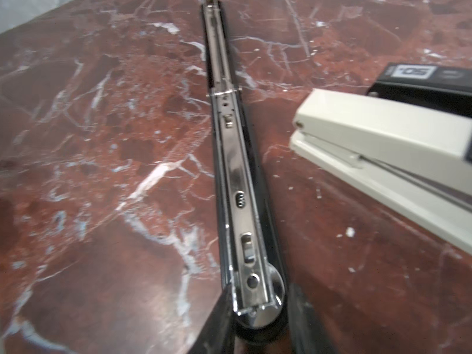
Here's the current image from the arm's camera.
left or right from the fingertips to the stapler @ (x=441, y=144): right
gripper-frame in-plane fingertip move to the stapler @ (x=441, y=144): right 3.2 inches, up 2.4 inches
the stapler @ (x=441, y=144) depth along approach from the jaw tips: 0.8 inches
